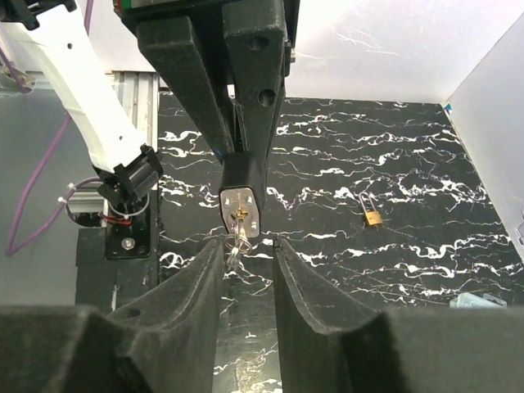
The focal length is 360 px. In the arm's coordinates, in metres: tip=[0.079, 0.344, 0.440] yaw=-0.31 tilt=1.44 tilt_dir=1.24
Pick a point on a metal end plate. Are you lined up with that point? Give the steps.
Metal end plate: at (237, 201)
Where the gripper would land, going straight down: (195, 371)
Error right in the image ≈ -0.004 m
Error up in the image ≈ 0.024 m
Image right, in the arm's axes = (cos(yaw), sin(yaw)) = (cos(-0.31), sin(-0.31)) = (0.952, -0.305)
Image up, in the arm's axes = (-sin(yaw), cos(yaw)) = (0.305, 0.952)
Move = error right × image right + error up × image up = -0.004 × (0.952, -0.305) + 0.024 × (0.305, 0.952) = (0.004, 0.024) m
Target = tip + move = (0.079, 0.344) + (0.004, 0.024) = (0.083, 0.368) m
Length of the move = √(0.004² + 0.024²) = 0.024 m
Lined up (within 0.02 m)? 0.024 ≥ 0.02, so no
